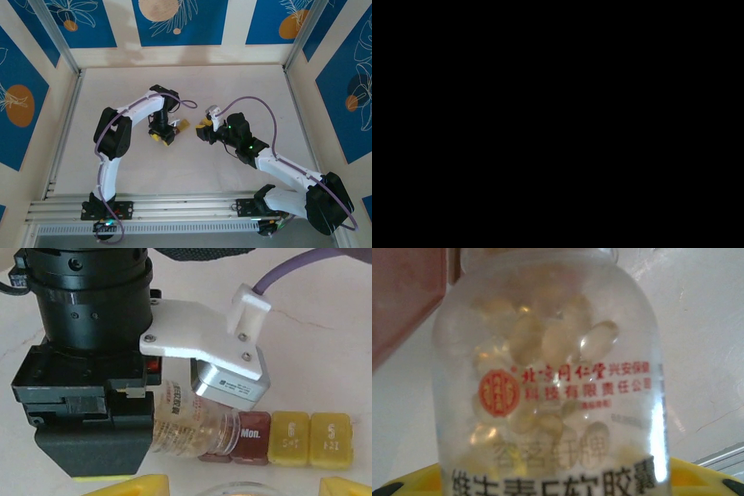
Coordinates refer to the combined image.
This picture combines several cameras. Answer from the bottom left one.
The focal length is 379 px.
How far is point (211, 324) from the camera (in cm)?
22.2
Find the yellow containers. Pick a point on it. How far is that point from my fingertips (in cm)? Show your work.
Where the fingertips would meet: at (245, 494), depth ~ 9.4 cm
Yellow containers: at (310, 438), depth ~ 27.2 cm
Ahead = object depth - fingertip depth = 27.2 - 9.4 = 17.8 cm
Right of the fingertips ~ 4.9 cm
Down from the fingertips ~ 2.3 cm
Total distance = sqrt(ahead**2 + right**2 + down**2) = sqrt(17.8**2 + 4.9**2 + 2.3**2) = 18.6 cm
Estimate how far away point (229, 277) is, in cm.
46.2
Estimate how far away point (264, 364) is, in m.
0.23
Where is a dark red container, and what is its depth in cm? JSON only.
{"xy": [250, 437], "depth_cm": 28.2}
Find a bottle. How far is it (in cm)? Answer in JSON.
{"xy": [189, 422], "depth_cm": 25.0}
